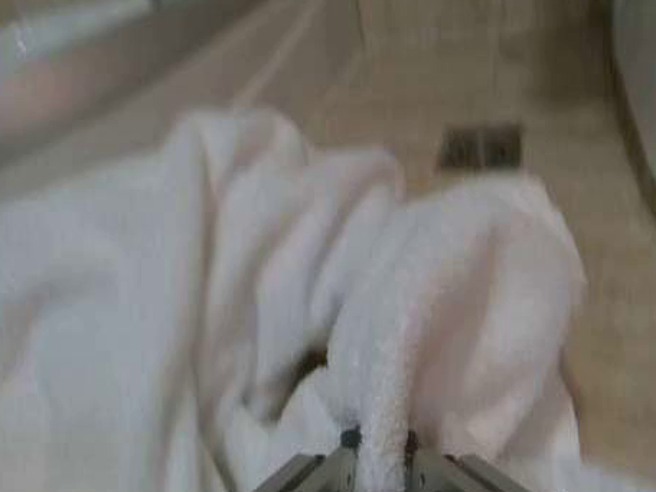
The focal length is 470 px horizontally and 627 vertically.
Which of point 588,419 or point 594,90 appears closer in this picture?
point 588,419

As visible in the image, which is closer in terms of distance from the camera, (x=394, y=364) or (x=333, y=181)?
(x=394, y=364)

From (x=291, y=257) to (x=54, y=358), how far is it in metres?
0.16

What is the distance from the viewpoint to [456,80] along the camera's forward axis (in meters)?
0.74

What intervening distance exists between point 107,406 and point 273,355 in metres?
0.11

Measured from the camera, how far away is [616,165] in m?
0.49

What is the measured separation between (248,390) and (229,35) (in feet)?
1.33

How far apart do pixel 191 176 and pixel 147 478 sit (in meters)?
0.16

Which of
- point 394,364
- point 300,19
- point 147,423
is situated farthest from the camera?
point 300,19

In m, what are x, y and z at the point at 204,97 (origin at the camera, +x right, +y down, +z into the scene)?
(-0.146, -0.130, 0.573)

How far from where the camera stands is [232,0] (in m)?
0.62

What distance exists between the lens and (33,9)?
3.807ft

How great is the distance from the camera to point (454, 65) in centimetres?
78.0

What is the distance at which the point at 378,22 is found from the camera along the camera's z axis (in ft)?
3.03

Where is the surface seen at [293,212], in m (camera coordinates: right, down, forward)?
(-0.026, -0.018, 0.355)

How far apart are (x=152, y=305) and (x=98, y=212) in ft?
0.26

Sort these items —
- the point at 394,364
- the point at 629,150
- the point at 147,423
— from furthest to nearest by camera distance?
the point at 629,150, the point at 147,423, the point at 394,364

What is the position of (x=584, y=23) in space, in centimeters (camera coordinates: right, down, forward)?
(42.5, -27.5, 77.3)

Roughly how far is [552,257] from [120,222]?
0.943 ft

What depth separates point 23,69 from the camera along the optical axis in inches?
18.34

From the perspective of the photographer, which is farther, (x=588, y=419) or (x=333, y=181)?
(x=333, y=181)

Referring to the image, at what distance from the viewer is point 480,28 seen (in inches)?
33.86

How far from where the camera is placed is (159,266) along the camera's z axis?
32.0 cm
